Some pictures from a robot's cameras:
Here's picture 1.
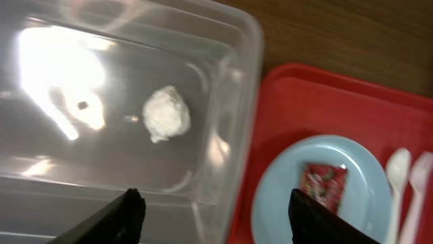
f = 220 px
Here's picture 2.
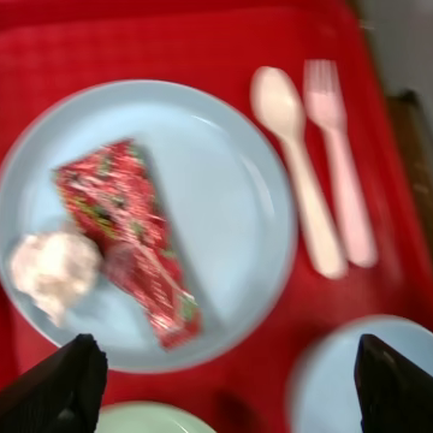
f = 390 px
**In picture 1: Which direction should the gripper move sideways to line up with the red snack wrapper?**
right

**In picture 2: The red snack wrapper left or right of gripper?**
left

